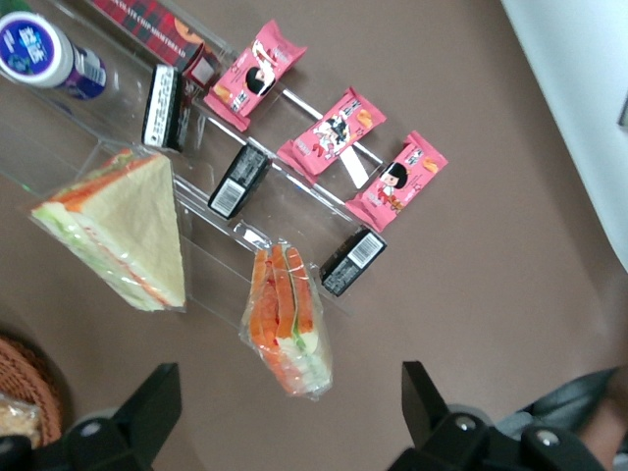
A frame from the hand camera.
[request] As seen in the photo, which lies farther from the camera: pixel x=45, y=215 or pixel x=319, y=158?
[reply] pixel x=319, y=158
[request] Compute the depth of pixel x=162, y=143 in camera coordinates. (in meters) Roughly is fine.
[reply] 0.35
[request] What's the length of the vector from pixel x=499, y=88 to pixel x=162, y=143, in meters? Roughly is fine.
[reply] 0.43
[request] Length of the straight line joining pixel x=319, y=158 and pixel x=316, y=28, in meters? Roughly is fine.
[reply] 0.18
[request] Estimate how far from the lens pixel x=608, y=367 is. (in meters) Roughly is fine.
[reply] 0.56
